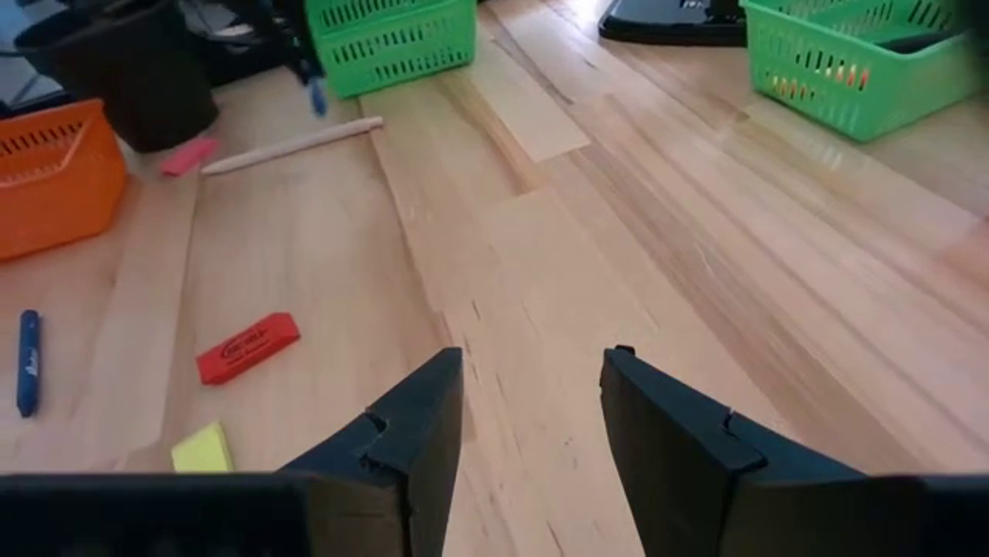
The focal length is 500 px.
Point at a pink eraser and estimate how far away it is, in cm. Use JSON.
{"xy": [193, 152], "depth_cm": 41.7}
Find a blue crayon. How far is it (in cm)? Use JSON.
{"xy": [28, 358], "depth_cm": 27.6}
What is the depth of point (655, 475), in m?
0.08
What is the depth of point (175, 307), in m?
0.29
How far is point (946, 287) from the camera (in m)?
0.21
